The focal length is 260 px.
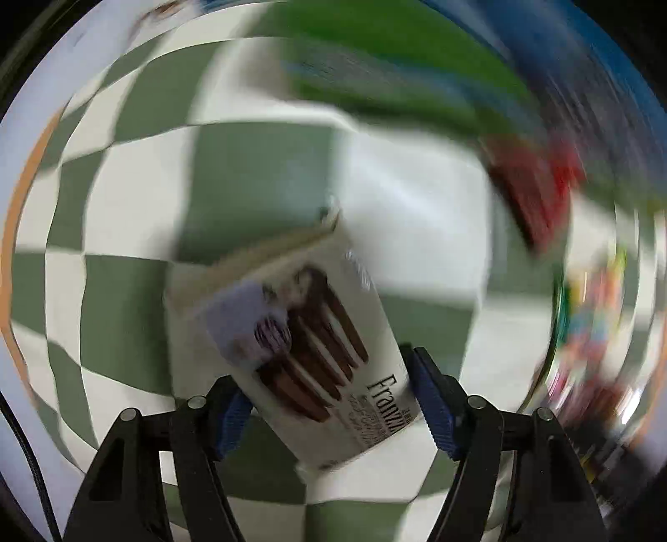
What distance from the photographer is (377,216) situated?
0.099m

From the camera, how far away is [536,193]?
9.6cm

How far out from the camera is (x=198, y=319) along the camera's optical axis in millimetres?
67

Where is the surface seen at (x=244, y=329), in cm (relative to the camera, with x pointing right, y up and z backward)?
(-2.7, -1.4, -7.1)

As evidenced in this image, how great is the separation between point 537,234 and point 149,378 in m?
0.208

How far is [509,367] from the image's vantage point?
0.106m

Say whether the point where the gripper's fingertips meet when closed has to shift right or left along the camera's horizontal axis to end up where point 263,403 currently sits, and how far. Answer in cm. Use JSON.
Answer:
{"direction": "left", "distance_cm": 2.4}

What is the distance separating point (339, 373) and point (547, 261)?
0.121 metres

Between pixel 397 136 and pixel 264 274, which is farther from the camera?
pixel 397 136

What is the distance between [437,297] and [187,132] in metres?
0.139

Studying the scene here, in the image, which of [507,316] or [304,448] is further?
[507,316]

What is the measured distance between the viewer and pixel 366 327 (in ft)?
0.262

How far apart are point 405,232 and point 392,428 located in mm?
80

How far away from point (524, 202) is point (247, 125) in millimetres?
137

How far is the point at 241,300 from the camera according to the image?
0.228 feet

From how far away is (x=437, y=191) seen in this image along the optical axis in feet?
0.325

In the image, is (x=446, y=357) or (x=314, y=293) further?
(x=446, y=357)

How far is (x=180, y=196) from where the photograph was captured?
3.72 inches

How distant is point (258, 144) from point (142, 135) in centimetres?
7.6

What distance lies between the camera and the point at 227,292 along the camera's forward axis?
0.068 metres

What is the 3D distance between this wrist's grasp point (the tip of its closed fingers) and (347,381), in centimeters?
5.0

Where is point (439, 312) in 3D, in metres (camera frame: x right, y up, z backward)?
(0.043, -0.013, -0.101)

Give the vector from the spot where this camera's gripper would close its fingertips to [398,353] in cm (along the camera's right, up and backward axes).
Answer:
(2.2, 1.0, 4.6)

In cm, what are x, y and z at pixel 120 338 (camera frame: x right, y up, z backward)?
(-10.8, -2.8, -9.2)

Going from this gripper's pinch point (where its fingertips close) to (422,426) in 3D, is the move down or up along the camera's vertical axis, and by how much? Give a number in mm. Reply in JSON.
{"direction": "down", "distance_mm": 37}
